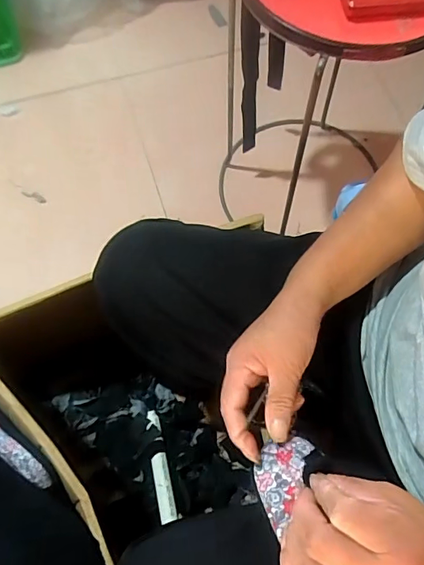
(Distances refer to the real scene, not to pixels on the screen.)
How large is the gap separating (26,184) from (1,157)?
113mm

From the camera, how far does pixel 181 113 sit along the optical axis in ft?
4.044

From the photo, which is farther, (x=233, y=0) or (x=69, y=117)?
(x=69, y=117)

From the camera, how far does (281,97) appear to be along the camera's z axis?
3.068 ft

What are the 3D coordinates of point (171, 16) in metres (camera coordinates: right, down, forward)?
(-0.091, -0.669, 1.169)

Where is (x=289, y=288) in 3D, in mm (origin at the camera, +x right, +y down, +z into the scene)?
(71, 5, 390)

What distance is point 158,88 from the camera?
3.928 ft

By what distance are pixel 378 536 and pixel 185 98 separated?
117.3 centimetres

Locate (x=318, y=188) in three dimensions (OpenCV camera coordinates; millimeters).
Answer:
(239, -205, 964)

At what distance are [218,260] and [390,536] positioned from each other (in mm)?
293

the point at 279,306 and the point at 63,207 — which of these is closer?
the point at 279,306

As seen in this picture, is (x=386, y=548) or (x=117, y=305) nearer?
(x=386, y=548)

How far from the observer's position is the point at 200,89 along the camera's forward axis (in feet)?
3.970

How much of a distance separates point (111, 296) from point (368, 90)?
789 mm

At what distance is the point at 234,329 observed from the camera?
441 millimetres

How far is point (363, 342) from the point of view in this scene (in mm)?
443

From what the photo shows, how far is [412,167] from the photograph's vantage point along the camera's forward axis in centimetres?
37.2

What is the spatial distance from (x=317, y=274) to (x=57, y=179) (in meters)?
0.816

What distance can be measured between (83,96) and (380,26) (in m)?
0.860

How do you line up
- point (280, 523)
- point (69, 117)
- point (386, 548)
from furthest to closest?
1. point (69, 117)
2. point (280, 523)
3. point (386, 548)

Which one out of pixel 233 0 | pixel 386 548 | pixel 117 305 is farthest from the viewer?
pixel 233 0

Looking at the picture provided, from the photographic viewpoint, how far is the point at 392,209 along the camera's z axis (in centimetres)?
39.0

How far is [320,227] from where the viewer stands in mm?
942
